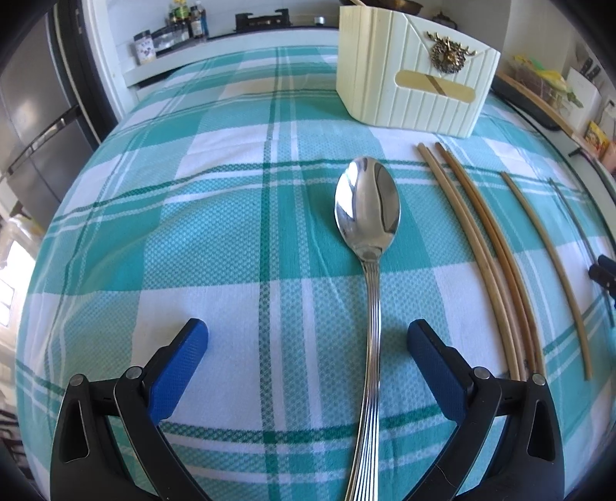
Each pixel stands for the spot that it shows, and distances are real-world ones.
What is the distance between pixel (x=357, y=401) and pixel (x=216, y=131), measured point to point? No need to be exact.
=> roughly 25 centimetres
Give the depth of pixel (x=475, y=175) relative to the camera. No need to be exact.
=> roughly 17 centimetres
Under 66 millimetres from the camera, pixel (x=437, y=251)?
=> no
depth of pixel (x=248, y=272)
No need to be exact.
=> roughly 13 centimetres
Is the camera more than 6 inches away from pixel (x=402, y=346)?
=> no
